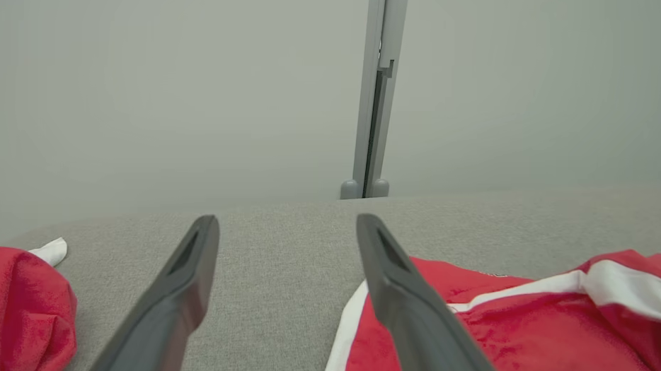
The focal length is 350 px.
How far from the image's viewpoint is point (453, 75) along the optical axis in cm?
75.4

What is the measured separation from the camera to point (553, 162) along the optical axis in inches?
35.83

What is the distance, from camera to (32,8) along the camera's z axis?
53.5 centimetres

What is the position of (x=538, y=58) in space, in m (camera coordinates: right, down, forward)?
(0.434, -0.267, 0.773)

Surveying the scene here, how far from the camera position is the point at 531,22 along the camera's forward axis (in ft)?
2.407

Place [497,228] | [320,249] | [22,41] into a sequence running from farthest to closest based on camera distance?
[22,41]
[497,228]
[320,249]

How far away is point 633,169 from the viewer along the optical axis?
0.966 meters

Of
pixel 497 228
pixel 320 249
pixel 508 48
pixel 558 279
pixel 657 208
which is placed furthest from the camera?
pixel 508 48

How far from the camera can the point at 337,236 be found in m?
0.387

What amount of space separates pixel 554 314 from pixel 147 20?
69.7cm

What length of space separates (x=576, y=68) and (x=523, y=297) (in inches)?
29.55

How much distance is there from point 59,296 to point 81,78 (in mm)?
540

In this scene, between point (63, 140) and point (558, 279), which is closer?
point (558, 279)

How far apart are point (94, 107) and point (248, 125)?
29.7cm

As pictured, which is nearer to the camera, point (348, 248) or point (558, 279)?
point (558, 279)

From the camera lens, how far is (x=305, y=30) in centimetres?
65.4

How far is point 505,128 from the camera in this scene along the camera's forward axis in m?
0.838

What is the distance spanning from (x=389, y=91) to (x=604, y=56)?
481 mm

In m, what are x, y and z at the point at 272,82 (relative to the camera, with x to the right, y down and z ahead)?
(-0.115, -0.203, 0.682)

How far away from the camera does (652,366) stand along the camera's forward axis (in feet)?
0.750

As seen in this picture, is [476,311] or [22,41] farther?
[22,41]

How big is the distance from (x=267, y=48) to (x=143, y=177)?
375 mm

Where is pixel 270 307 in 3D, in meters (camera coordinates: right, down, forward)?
(-0.050, 0.102, 0.283)
